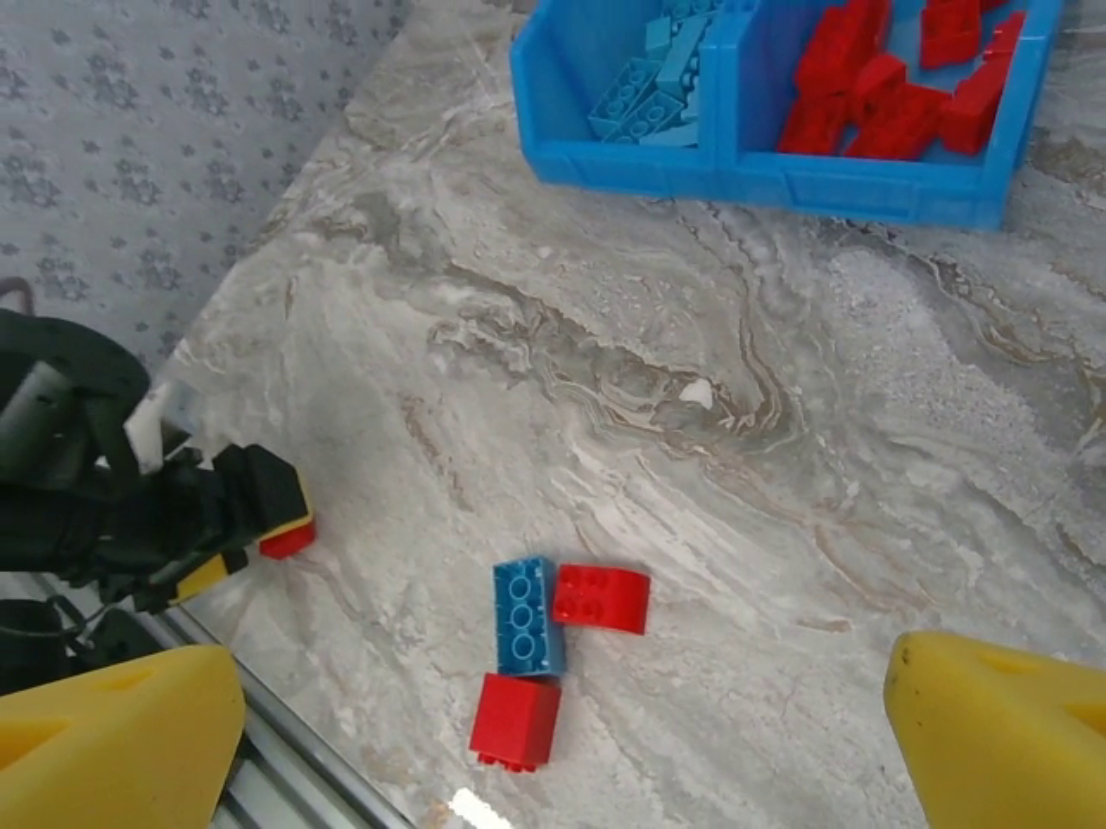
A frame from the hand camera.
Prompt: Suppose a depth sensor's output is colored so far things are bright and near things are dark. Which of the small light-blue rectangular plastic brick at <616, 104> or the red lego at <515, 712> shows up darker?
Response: The red lego

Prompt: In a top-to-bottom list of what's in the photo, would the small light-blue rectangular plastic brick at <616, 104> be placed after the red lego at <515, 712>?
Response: No

